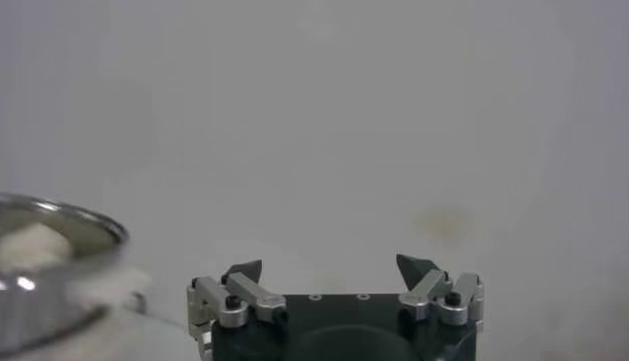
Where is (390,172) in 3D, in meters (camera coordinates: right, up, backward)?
(0.133, 0.014, -0.579)

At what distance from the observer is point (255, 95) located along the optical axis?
619mm

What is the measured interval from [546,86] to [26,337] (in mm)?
739

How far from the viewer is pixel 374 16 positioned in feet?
1.906

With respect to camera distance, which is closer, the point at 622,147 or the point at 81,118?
the point at 622,147

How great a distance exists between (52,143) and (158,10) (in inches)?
13.78

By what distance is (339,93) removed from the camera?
591 millimetres

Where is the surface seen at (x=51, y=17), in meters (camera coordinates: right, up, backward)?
(-0.548, 0.338, -0.696)

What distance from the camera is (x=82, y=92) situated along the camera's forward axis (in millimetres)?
684

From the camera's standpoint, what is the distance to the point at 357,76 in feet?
1.923

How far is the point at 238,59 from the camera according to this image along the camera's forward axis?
0.629 meters

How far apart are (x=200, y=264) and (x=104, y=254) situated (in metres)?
0.301

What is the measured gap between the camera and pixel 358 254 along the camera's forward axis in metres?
0.588

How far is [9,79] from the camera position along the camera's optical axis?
703 millimetres

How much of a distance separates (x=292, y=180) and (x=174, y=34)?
37.2 cm

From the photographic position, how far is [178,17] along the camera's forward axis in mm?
652

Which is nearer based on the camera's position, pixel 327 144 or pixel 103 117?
pixel 327 144

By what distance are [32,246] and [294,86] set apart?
1.486 feet

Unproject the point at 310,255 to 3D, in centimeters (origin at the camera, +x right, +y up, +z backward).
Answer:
(-0.6, -13.5, -60.1)

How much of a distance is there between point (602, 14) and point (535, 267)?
0.418 m
